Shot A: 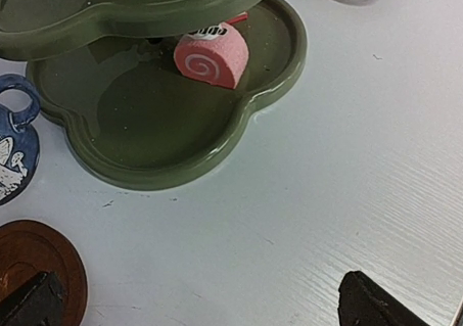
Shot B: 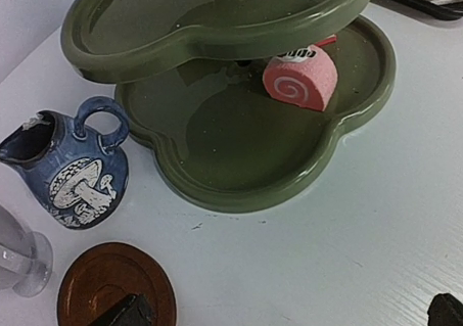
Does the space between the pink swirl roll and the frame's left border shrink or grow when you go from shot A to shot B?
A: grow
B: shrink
A
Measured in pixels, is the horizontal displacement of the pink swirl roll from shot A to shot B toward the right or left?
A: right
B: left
A
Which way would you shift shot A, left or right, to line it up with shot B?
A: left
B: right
B
